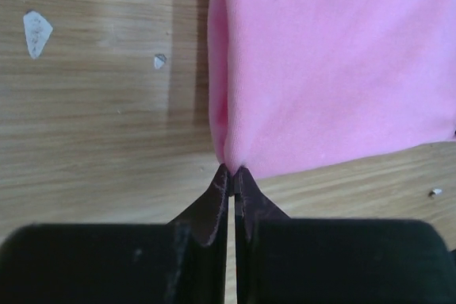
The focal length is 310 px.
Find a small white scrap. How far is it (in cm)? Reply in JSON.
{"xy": [38, 28], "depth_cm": 11.5}
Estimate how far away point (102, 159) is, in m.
0.14
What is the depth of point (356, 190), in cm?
24.2
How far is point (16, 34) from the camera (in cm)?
11.3
